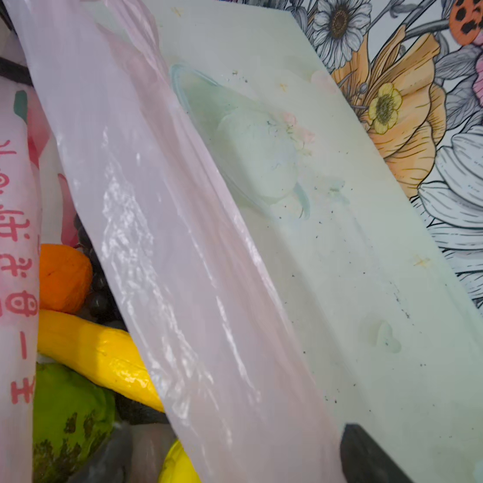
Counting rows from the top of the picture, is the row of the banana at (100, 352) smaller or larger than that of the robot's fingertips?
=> smaller
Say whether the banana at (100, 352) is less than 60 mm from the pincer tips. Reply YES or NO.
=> NO
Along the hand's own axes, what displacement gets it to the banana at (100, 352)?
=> left by 81 mm; down by 30 mm; forward by 77 mm
